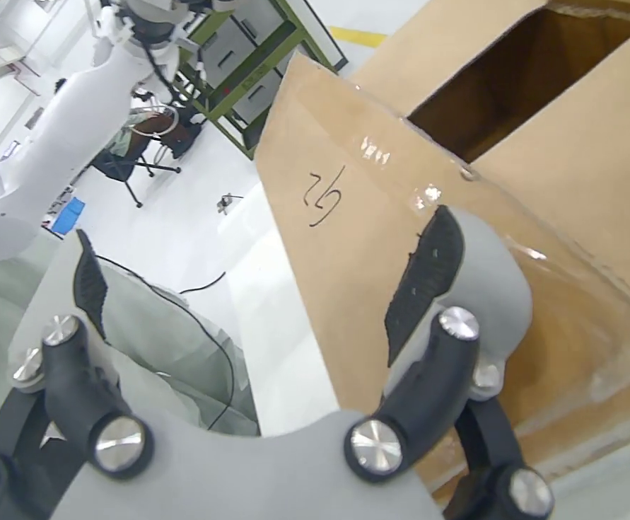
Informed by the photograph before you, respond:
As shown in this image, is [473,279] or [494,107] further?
[494,107]

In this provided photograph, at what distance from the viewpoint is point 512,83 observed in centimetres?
30.2

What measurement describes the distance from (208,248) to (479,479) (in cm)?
186.2

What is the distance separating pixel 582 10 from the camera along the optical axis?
0.604 feet

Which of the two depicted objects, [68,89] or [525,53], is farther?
[68,89]

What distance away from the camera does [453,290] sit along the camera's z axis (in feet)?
0.28

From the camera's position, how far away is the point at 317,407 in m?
0.37

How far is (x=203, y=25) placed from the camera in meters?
1.33

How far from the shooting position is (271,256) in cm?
53.5

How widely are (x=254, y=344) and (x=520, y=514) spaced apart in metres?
0.43

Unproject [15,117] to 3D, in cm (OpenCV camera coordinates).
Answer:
(-481.5, -223.4, 441.9)

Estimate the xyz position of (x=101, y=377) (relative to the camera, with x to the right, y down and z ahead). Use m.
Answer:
(-0.046, 0.026, 0.070)

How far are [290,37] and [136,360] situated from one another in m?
1.46

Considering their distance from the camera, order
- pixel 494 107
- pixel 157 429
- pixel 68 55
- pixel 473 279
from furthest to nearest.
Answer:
pixel 68 55
pixel 494 107
pixel 473 279
pixel 157 429

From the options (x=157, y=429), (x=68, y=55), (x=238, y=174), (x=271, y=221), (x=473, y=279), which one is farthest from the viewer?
(x=68, y=55)

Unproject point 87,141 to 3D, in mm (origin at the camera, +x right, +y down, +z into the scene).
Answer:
(-298, -151, 384)

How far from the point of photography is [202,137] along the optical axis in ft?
9.13

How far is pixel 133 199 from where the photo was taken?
2969mm

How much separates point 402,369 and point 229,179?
2125 millimetres

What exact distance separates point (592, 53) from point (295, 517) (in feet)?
0.93

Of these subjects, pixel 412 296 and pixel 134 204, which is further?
pixel 134 204

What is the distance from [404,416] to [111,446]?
2.07 inches

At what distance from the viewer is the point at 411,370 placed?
0.259ft
